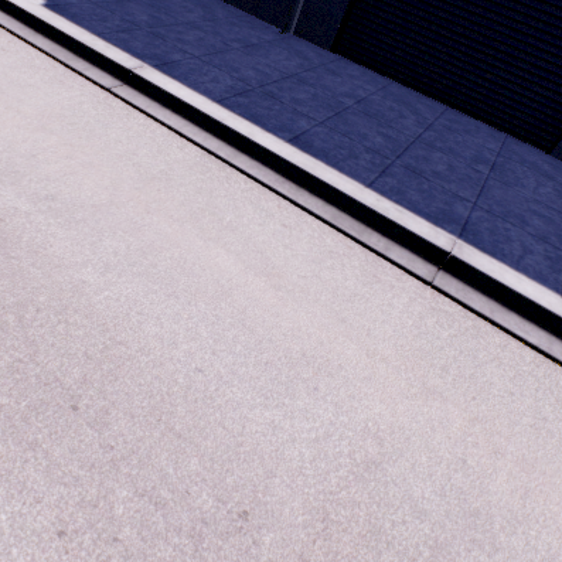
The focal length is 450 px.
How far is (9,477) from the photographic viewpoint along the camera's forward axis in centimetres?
256

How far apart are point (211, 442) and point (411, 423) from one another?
5.48 feet

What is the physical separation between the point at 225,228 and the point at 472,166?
187 inches

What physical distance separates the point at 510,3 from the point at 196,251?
8235 millimetres

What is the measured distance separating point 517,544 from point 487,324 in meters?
2.22

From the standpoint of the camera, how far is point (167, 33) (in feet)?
25.5

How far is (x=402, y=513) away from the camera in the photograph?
3326 millimetres

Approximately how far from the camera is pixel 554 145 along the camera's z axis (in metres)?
9.27

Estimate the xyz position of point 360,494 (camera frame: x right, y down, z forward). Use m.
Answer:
(0.51, 1.44, 3.30)

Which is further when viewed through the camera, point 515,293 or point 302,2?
point 302,2

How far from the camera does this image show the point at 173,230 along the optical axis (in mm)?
4523

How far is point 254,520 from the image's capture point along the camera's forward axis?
2.92 meters

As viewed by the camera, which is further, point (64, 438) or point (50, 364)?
point (50, 364)

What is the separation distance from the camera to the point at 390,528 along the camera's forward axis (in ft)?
10.6

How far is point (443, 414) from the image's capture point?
407 centimetres

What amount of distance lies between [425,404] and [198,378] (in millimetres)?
1947

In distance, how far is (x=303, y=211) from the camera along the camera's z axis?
5552 mm

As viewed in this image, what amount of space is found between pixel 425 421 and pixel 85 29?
7.37 metres

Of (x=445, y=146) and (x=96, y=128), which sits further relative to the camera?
(x=445, y=146)

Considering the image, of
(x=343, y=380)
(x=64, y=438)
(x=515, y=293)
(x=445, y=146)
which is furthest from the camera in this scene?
(x=445, y=146)

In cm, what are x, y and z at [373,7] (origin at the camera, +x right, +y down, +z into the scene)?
(195, -591, 964)

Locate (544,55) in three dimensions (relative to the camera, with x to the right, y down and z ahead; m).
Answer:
(4.89, -4.26, 8.86)

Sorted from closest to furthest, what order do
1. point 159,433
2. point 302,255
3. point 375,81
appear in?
point 159,433
point 302,255
point 375,81
